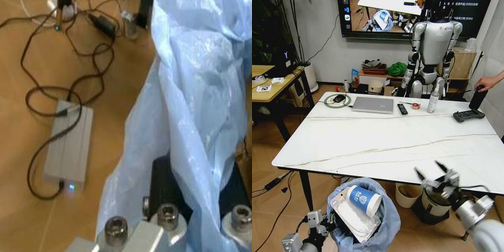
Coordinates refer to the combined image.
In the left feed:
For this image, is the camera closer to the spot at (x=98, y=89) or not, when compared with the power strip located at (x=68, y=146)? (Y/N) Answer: N
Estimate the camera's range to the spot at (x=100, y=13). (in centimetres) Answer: 140.5 cm, roughly.
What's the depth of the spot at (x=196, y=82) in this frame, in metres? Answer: The depth is 0.093 m.
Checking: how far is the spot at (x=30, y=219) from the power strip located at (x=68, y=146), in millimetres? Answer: Around 221 mm, point to point.
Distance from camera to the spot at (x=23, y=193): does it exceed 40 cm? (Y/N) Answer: Y
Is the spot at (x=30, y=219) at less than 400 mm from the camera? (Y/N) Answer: N
